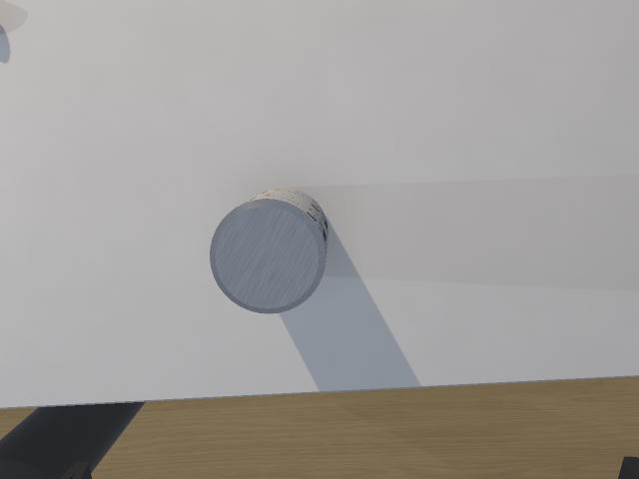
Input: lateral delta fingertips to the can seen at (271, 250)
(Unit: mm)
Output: 30 mm to the left
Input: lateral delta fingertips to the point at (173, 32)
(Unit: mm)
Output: 105 mm to the left
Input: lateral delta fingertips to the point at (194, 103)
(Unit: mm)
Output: 92 mm to the left
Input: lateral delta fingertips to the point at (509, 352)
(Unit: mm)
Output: 144 mm to the right
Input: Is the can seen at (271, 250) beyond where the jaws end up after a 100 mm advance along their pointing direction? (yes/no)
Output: yes
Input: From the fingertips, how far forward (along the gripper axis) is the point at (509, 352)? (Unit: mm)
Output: 306 mm
